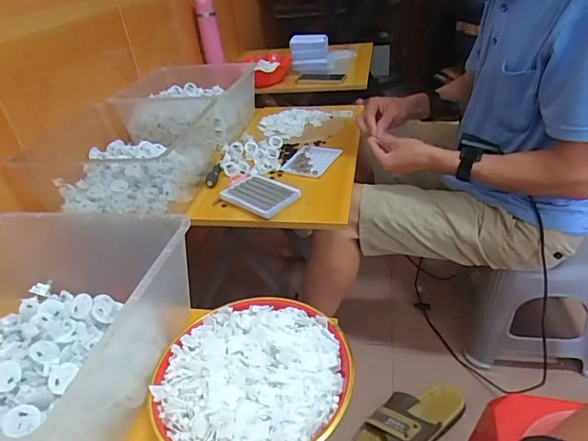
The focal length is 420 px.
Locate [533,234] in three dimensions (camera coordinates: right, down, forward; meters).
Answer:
(0.430, 0.025, 0.747)

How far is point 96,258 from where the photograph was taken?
0.62 meters

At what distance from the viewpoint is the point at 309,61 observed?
53.06 inches

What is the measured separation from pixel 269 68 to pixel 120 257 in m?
0.90

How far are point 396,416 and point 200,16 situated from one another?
1.16 metres

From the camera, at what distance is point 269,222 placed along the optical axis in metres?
0.75

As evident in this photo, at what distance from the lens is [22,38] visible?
28.79 inches

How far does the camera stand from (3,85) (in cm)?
72.0

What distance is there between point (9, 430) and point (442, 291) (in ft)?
3.44

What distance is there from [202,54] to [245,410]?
3.921 ft

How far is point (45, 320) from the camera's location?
0.56 metres

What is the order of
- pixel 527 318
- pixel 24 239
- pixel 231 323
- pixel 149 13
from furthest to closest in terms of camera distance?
pixel 149 13 → pixel 527 318 → pixel 24 239 → pixel 231 323

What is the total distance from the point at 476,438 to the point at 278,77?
108.5cm

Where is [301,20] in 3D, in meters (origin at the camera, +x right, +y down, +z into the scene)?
(0.035, -0.899, 1.867)

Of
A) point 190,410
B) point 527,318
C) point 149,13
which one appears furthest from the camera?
point 149,13

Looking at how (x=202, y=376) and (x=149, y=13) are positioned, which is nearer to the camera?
(x=202, y=376)

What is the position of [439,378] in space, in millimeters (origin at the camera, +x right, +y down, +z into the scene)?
(352, 382, 1014)

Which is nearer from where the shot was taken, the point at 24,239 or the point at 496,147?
the point at 24,239

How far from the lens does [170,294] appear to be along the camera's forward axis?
57.2 centimetres

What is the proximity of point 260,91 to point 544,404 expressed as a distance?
1075 millimetres

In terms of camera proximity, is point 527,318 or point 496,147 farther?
point 527,318

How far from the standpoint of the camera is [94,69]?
3.077ft

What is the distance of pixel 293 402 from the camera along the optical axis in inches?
17.05
